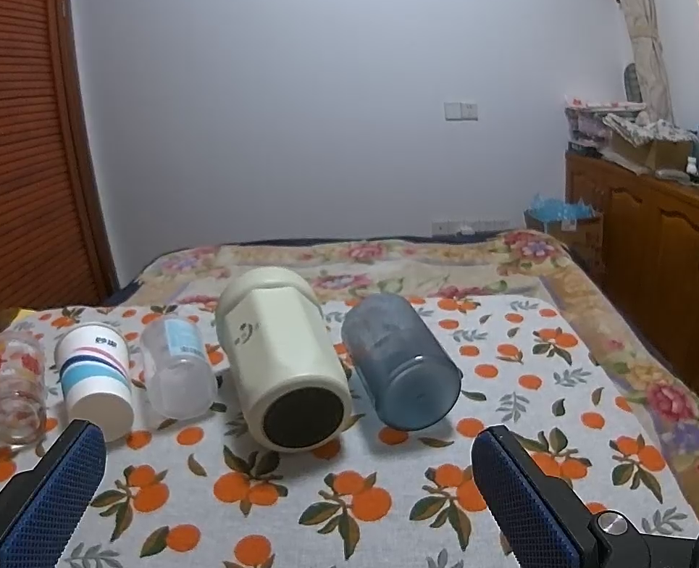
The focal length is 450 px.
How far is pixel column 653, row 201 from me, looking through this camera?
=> ~1.401 m
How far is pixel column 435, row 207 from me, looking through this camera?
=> ~2.288 m
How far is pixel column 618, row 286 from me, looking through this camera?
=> ~1.700 m
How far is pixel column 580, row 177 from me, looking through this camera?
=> ~2.011 m
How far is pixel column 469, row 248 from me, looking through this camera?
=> ~1.458 m
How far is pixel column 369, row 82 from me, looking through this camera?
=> ~2.046 m
